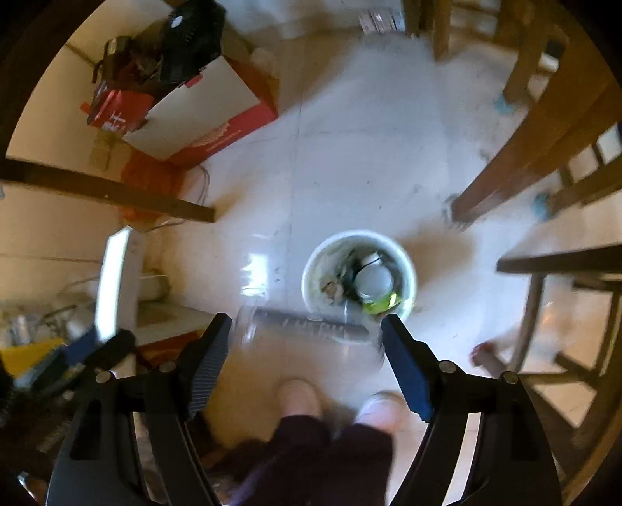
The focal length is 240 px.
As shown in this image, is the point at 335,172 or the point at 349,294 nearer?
the point at 349,294

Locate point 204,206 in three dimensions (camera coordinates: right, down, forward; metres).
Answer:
(-0.287, -0.144, 0.636)

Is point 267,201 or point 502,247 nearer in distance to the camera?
point 502,247

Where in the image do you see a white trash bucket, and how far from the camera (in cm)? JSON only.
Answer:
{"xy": [311, 273], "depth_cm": 39.3}

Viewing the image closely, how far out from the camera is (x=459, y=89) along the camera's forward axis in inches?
17.41

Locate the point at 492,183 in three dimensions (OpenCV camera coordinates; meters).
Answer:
(0.251, -0.098, 0.235)

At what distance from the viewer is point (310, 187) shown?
581mm

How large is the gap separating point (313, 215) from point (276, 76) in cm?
52.4

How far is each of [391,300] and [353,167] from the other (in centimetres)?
32.8

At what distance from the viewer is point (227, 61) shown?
1.201ft

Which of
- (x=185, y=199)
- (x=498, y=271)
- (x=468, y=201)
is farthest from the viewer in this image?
(x=185, y=199)

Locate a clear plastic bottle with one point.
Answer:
(311, 343)

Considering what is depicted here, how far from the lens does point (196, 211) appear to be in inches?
24.00

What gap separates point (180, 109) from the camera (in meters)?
0.449

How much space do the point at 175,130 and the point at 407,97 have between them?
0.635 metres

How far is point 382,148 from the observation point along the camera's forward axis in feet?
1.713

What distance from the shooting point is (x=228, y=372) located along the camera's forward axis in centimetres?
66.0

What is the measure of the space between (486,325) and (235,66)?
0.835m

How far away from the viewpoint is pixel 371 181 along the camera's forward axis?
1.740 ft
